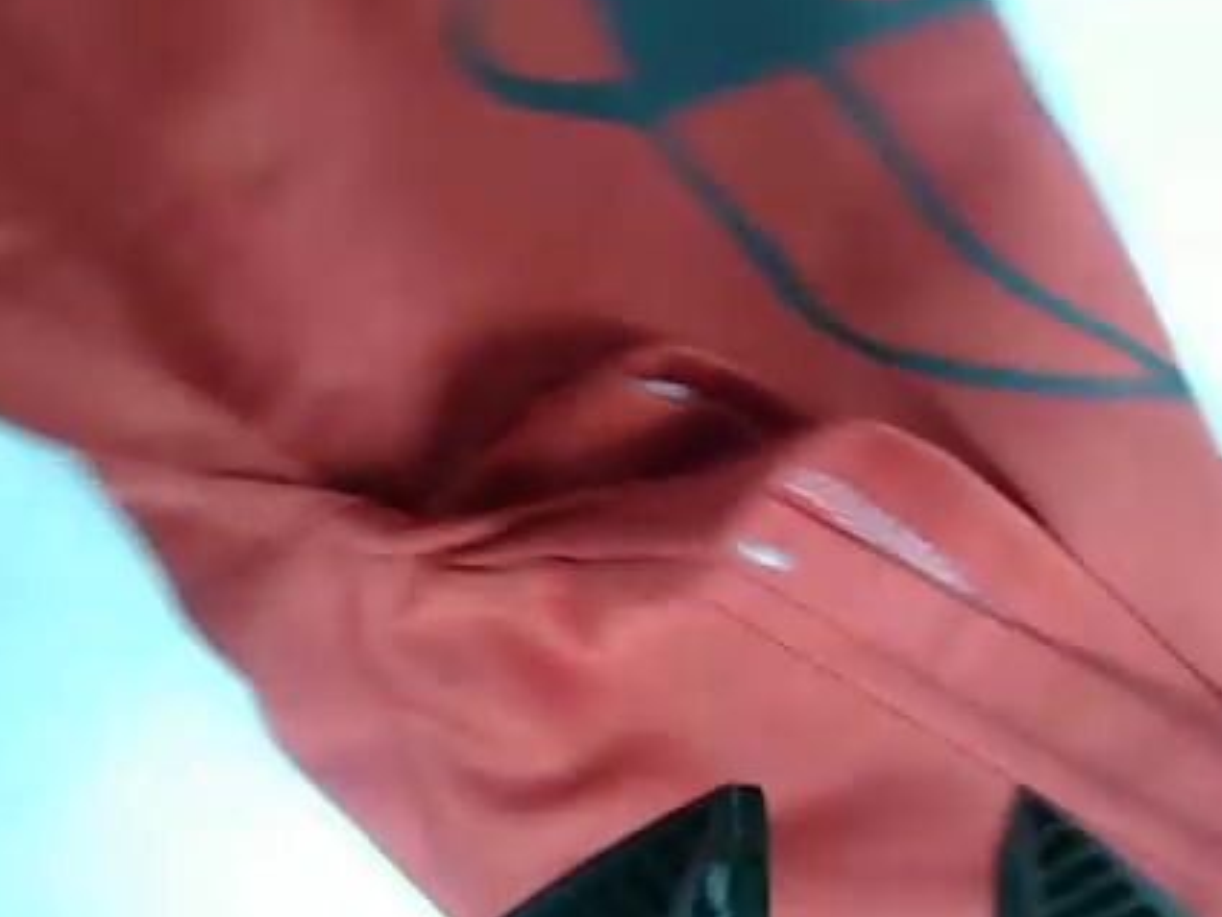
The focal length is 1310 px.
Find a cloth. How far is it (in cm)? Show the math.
Location: (618, 370)
Endpoints: (306, 767), (1027, 86)
Size in the image = sqrt((1027 - 306)^2 + (767 - 86)^2) = 992 px
True size ≈ 13.2 cm
Depth = focal length * true size / size in the image = 1310 * 13.2 / 992 = 17.4 cm
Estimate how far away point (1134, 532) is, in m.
0.190
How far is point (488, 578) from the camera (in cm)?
17.1
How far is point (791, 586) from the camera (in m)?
0.181
